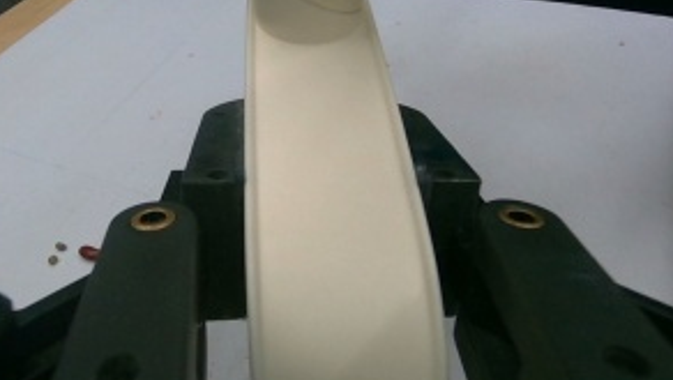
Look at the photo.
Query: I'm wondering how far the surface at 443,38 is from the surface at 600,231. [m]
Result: Approximately 0.192 m.
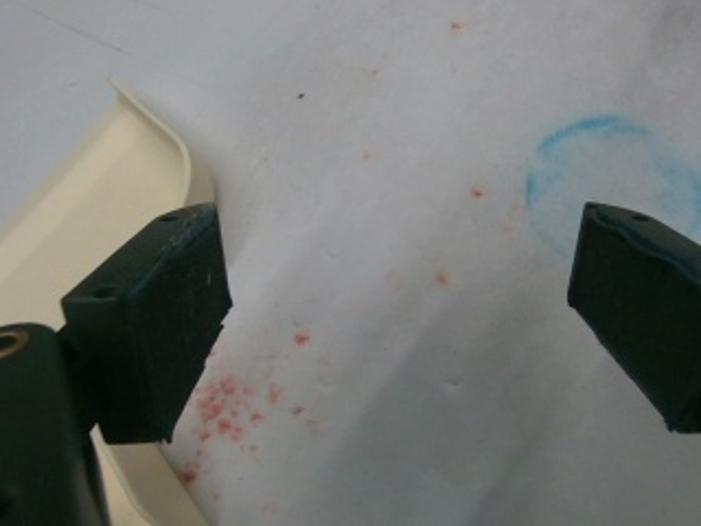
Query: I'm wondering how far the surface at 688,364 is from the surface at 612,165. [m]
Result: Approximately 0.082 m.
